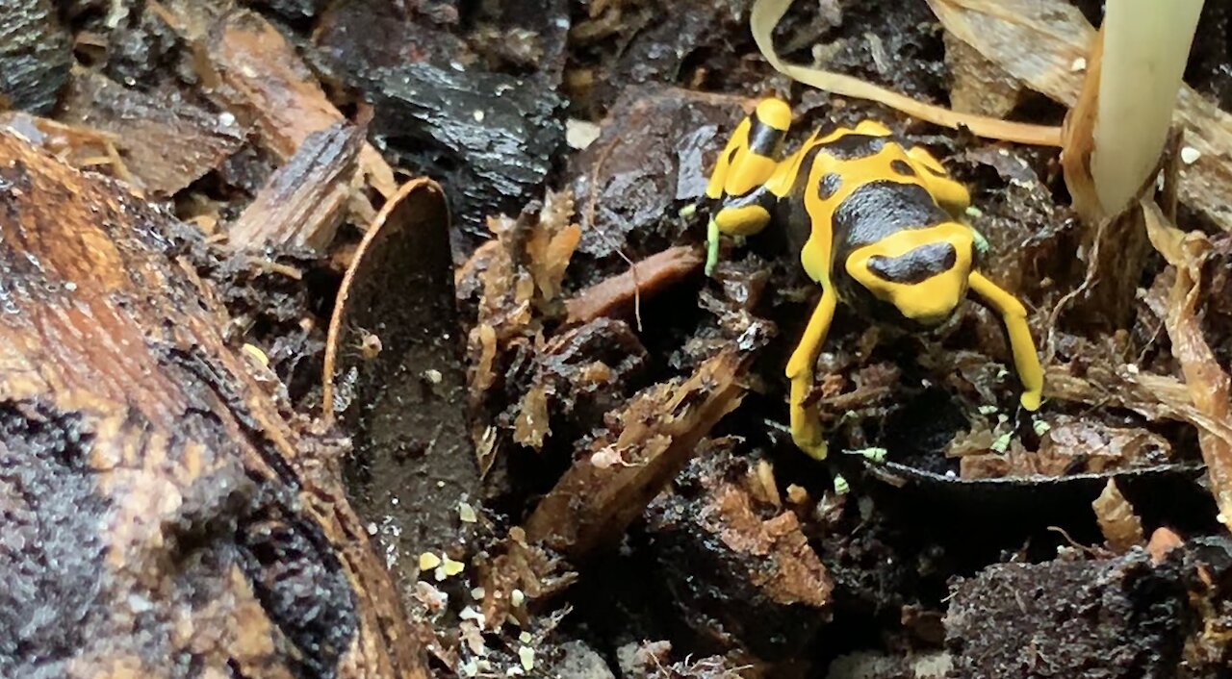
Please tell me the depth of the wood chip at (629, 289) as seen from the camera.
6.4in.
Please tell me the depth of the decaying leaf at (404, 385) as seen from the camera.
5.7in.
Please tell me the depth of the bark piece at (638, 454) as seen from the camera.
5.8in.
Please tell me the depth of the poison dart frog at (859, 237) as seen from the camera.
6.2in.
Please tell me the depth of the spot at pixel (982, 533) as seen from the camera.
6.0in.
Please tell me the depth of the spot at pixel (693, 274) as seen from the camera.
6.5in.
